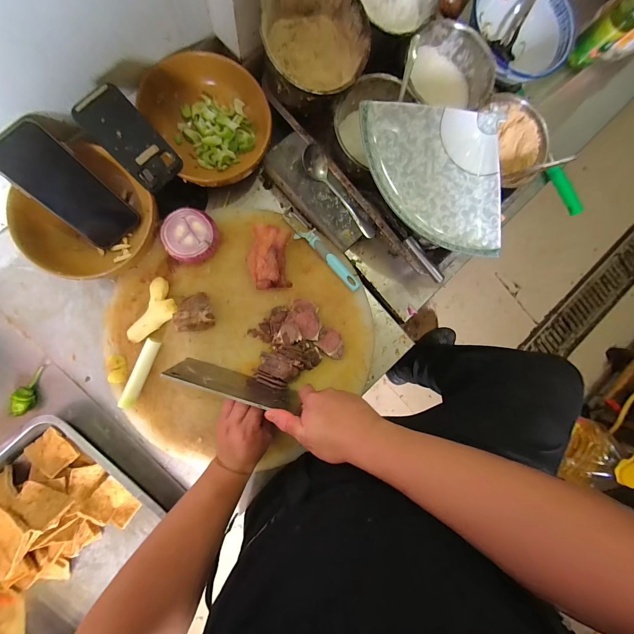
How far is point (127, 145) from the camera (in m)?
0.37
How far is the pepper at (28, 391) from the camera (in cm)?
43.0
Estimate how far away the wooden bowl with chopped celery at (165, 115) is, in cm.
44.7
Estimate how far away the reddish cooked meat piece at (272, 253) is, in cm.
45.8
